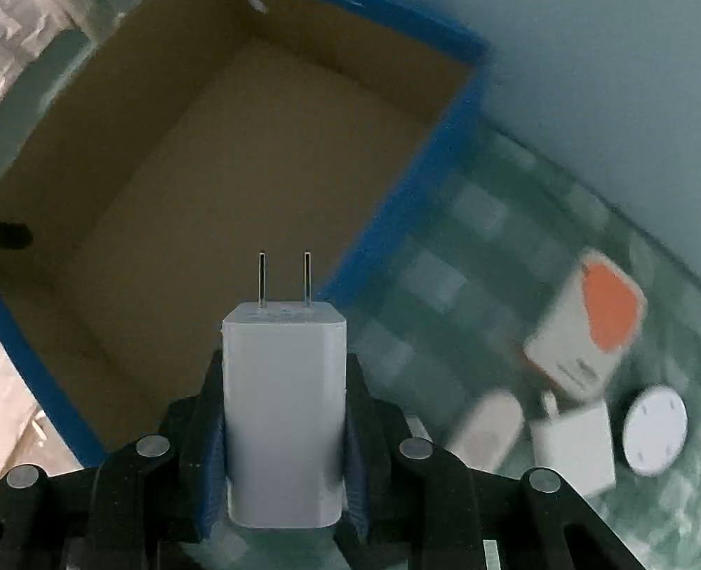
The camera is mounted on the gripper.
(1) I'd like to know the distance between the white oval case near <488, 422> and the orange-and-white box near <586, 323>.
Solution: approximately 9.4 centimetres
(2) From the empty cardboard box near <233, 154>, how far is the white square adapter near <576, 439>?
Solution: approximately 34.0 centimetres
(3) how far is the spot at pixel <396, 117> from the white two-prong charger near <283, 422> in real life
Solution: approximately 29.8 centimetres
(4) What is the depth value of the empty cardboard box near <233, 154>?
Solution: approximately 34.6 centimetres
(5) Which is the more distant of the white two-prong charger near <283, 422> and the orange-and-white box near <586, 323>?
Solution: the orange-and-white box
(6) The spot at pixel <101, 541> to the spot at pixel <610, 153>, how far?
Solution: approximately 31.2 centimetres
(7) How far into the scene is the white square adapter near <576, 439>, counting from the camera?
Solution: approximately 25.6 centimetres
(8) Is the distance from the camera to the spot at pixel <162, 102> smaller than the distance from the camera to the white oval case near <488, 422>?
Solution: no
